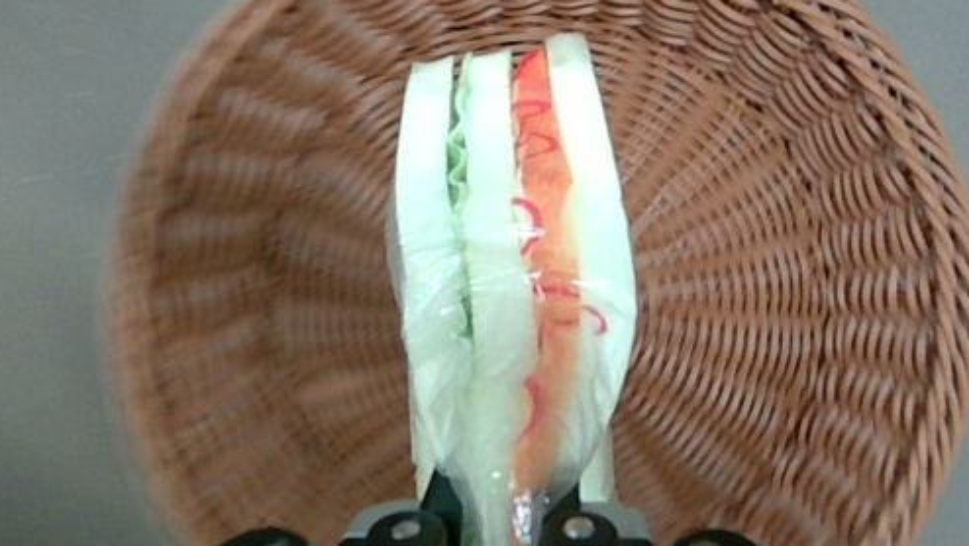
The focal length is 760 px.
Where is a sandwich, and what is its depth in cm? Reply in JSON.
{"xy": [510, 277], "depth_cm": 14.1}
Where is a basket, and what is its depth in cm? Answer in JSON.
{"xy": [781, 238], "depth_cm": 29.3}
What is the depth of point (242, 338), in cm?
29.0
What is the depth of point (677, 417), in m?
0.298
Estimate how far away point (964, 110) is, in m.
0.306
